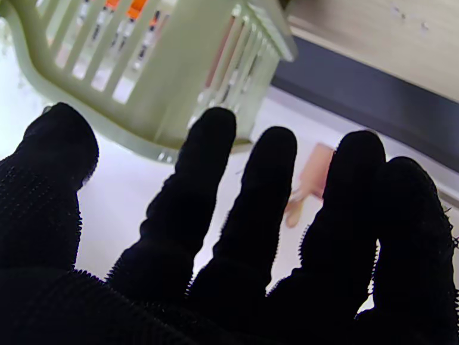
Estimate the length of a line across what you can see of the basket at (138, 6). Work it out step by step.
Actual size ≈ 25.1 cm
Edge pixels: (13, 38), (291, 38)
Apparent size = 291 - 13 = 278 px
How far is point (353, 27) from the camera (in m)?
0.385
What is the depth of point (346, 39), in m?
0.438
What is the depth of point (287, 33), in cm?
32.9
